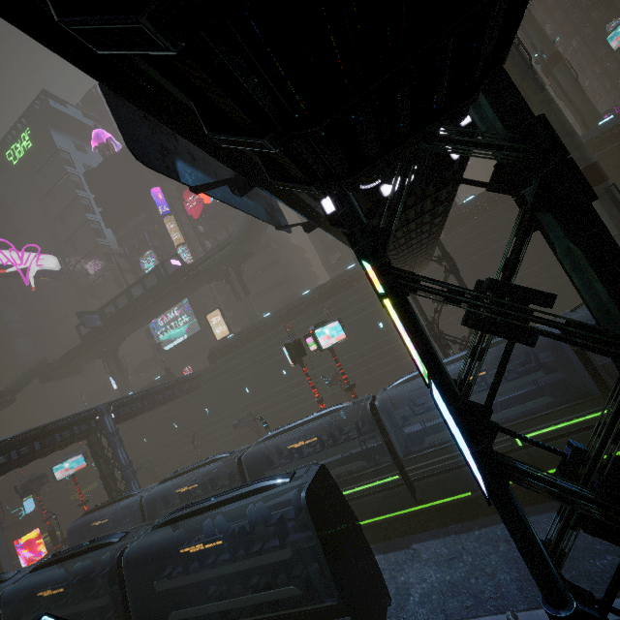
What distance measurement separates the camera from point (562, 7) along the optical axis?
4562 centimetres

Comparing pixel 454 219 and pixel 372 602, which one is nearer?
pixel 372 602

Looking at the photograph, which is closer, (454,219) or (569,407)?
(569,407)

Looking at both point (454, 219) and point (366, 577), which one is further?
point (454, 219)

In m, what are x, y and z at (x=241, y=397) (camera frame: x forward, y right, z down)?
(37.47, -8.25, 10.60)

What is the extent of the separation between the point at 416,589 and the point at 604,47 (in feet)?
219

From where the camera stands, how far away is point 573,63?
52125 millimetres

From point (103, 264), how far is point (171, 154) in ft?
233

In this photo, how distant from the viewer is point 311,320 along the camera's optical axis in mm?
34000

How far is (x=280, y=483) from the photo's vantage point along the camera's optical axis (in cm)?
963

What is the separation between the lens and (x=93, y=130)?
76.6 meters

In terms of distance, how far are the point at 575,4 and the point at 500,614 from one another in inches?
2737

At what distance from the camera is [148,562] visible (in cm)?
1170

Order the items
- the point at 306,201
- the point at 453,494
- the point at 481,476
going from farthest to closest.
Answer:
1. the point at 453,494
2. the point at 306,201
3. the point at 481,476

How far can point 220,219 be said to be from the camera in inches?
1991

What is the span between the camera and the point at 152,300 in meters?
42.0

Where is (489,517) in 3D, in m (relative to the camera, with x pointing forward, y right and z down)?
(12.71, 7.37, 8.52)

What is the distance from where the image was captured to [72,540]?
22344 millimetres

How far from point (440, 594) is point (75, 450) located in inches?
2092

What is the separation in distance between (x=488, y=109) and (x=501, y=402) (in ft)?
46.6

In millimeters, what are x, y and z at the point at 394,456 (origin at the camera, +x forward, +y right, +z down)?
(14492, 3963, 6861)

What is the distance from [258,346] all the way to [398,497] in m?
24.6

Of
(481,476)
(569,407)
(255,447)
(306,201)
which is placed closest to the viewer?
(481,476)
